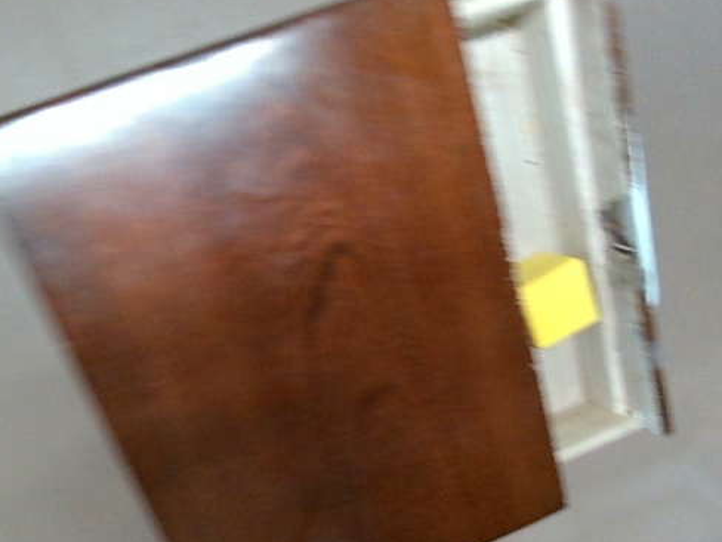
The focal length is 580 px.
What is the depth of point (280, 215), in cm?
30.7
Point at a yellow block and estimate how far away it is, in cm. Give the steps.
Position in the image: (557, 295)
Opposite edges: (545, 253), (567, 336)
Apparent span = √((567 - 545)² + (336 - 253)²) = 86 px
Physical span ≈ 6.4 cm
Depth = focal length × physical span / apparent span = 580 × 6.4 / 86 = 43.2 cm
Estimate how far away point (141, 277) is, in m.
0.30
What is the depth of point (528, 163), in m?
0.42
